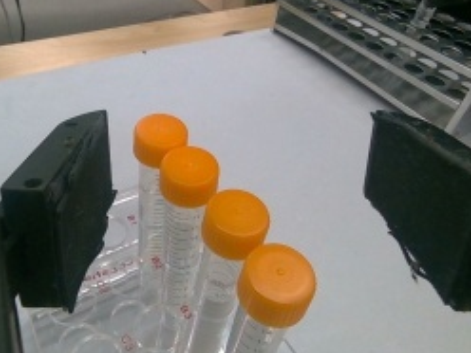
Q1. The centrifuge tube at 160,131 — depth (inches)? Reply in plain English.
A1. From the lens, the centrifuge tube at 160,131 is about 6.2 inches away.

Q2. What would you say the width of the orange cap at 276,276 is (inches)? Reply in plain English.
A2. The estimated width of the orange cap at 276,276 is 0.8 inches.

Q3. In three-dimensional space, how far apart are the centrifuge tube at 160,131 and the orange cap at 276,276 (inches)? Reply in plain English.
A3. The direct distance between the centrifuge tube at 160,131 and the orange cap at 276,276 works out to 2.7 inches.

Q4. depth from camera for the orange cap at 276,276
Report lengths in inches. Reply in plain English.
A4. The camera sees the orange cap at 276,276 at a depth of 4.5 inches.

